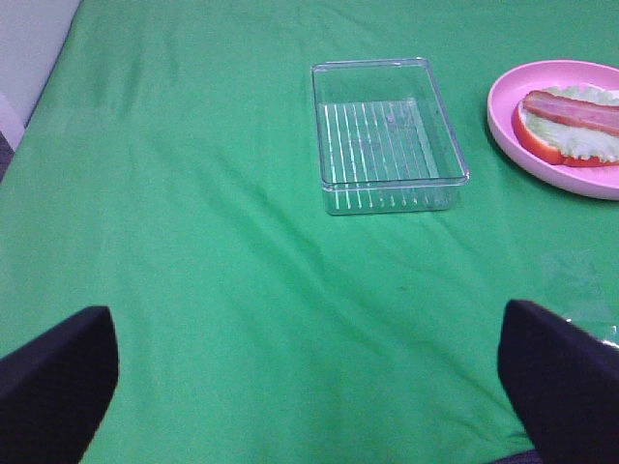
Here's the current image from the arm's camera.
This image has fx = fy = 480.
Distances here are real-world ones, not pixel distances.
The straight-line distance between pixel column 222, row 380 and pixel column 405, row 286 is 16.8 centimetres.
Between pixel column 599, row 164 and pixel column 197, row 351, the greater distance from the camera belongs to pixel column 599, row 164.
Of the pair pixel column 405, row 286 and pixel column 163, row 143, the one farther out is pixel column 163, row 143.
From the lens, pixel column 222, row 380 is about 36.1 centimetres away.
